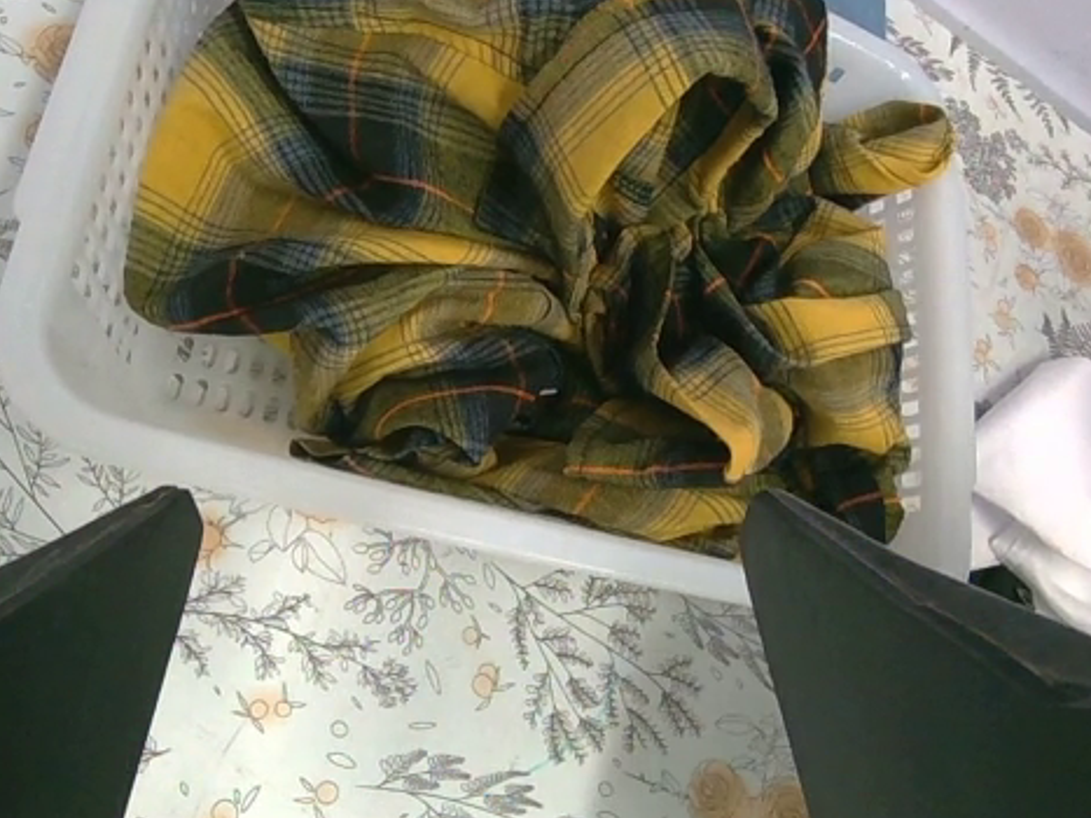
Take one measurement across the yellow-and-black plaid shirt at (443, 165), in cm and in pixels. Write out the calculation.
Physical size ≈ 28.0 cm
Endpoints: (169, 104), (887, 266)
Size in pixels = √((887 - 169)² + (266 - 104)²) = 736 px
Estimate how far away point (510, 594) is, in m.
0.382
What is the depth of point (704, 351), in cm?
31.8
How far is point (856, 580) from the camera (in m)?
0.106
